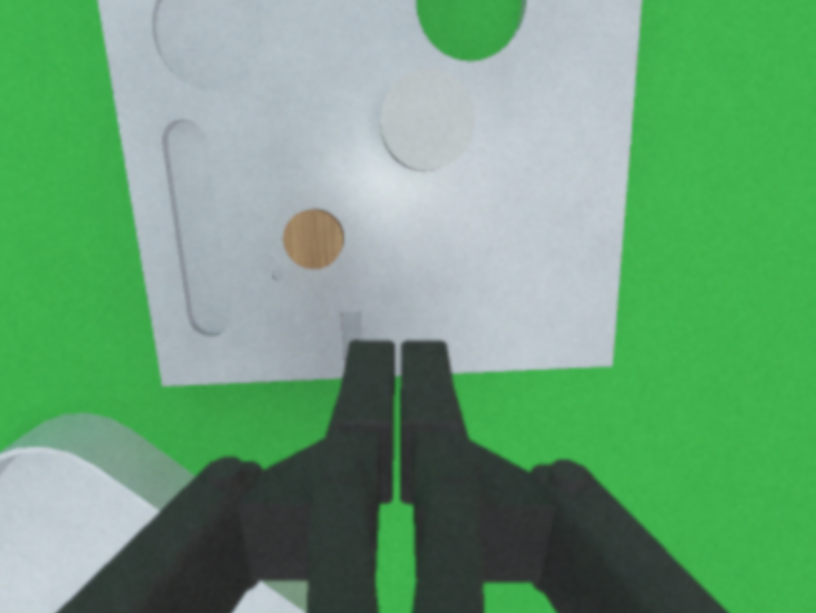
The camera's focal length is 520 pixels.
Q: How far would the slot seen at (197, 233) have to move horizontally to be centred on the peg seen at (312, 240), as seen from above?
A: about 0.050 meters
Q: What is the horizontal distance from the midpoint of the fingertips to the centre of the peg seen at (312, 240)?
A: about 0.036 meters
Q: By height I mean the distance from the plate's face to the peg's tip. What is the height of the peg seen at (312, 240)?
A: about 0.013 meters
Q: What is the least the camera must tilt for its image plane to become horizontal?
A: about 13 degrees
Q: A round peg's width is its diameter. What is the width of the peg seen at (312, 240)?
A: about 0.024 meters
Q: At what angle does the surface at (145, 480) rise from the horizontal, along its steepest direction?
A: about 90 degrees
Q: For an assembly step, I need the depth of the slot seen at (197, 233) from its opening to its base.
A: about 0.006 meters
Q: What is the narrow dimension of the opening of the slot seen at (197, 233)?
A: about 0.018 meters
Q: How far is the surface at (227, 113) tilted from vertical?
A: about 90 degrees
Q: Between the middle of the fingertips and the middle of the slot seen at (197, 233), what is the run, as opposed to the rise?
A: about 0.083 meters
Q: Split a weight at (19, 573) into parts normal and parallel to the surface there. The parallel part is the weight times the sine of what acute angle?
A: about 0 degrees
